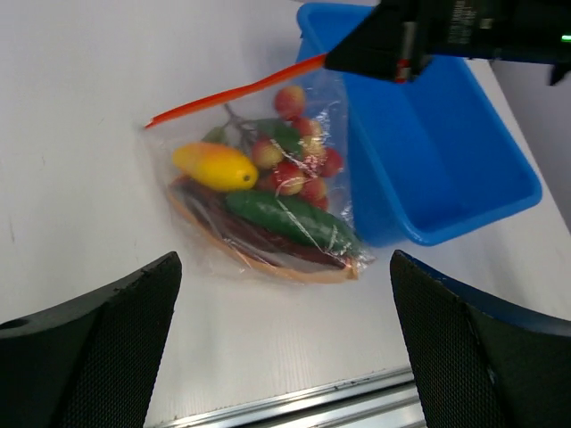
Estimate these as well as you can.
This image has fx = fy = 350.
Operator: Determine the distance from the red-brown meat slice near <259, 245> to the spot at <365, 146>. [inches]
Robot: 7.2 inches
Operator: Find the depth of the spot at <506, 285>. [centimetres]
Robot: 59.7 centimetres
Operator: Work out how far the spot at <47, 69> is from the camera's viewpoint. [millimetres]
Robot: 438 millimetres
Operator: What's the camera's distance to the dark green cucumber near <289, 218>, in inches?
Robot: 14.5 inches
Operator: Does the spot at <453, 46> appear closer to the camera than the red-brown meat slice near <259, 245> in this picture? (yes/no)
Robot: Yes
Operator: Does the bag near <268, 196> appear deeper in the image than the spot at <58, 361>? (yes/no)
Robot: Yes
